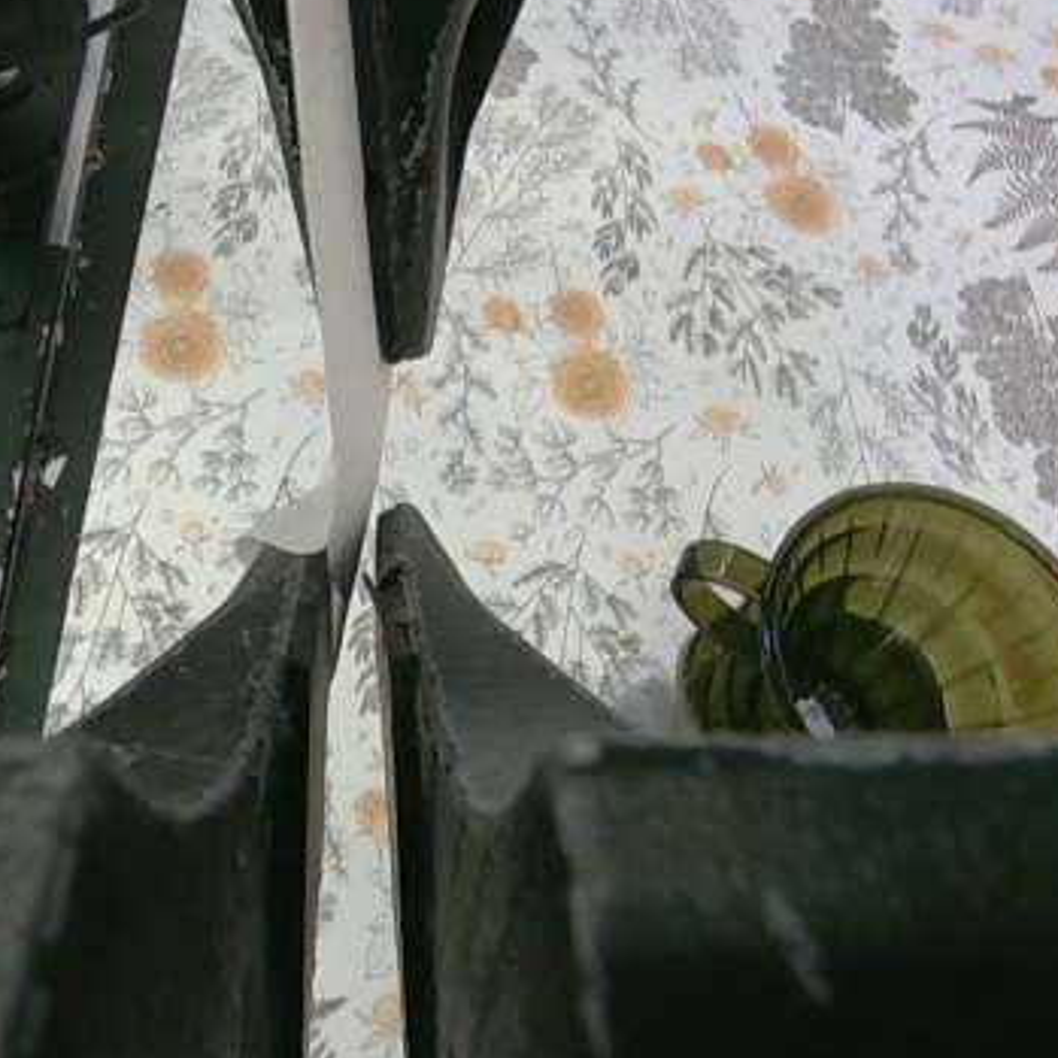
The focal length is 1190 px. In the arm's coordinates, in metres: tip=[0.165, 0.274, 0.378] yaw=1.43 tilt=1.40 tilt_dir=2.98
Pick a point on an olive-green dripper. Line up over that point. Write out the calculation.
Olive-green dripper: at (907, 613)
Going straight down, the gripper lands at: (220, 893)
Gap right in the image ≈ 0.203 m
Gap up in the image ≈ 0.062 m
Image right, in the arm's axes = (cos(yaw), sin(yaw)) = (cos(1.43), sin(1.43)) = (0.140, 0.990)
Image up, in the arm's axes = (-sin(yaw), cos(yaw)) = (-0.990, 0.140)
Move = gap right × image right + gap up × image up = 0.203 × (0.140, 0.990) + 0.062 × (-0.990, 0.140) = (-0.033, 0.210) m
Target = tip + move = (0.165, 0.274) + (-0.033, 0.210) = (0.132, 0.484) m
Distance to move = √((-0.033)² + 0.210²) = 0.213 m
Lined up already (within 0.02 m)? 0.213 ≥ 0.02, so no
